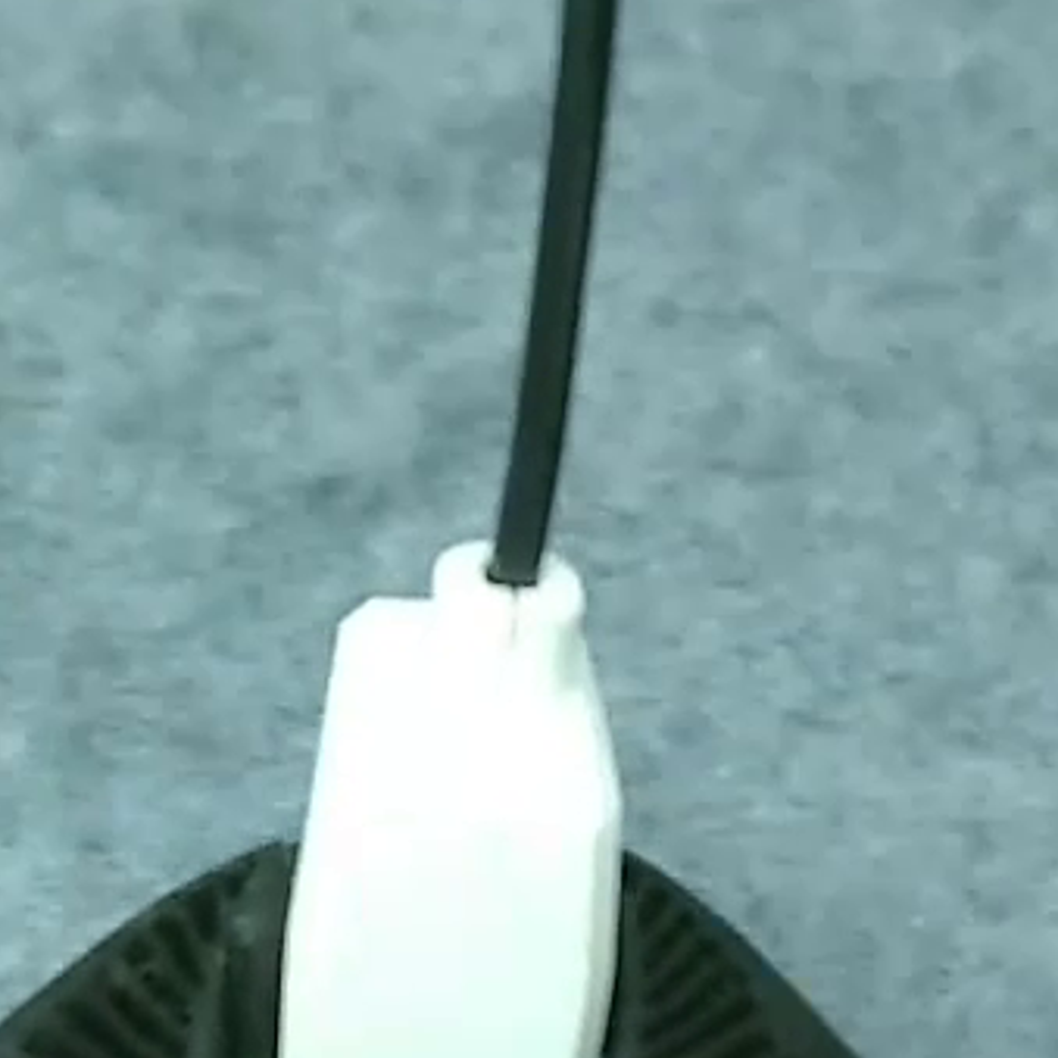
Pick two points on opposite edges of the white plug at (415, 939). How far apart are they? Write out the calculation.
Real size ≈ 2.5 cm
Edge pixels: (288, 925), (613, 961)
Apparent size = sqrt((613 - 288)^2 + (961 - 925)^2) = 327 px
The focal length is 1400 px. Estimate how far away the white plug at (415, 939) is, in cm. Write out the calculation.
Distance from the camera = focal length * real size / apparent size = 1400 * 2.5 / 327 = 10.7 cm
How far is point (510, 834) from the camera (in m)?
0.10
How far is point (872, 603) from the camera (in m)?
0.16
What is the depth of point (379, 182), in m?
0.14
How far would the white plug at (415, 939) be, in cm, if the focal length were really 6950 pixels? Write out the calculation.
Distance from the camera = focal length * real size / apparent size = 6950 * 2.5 / 327 = 53.1 cm
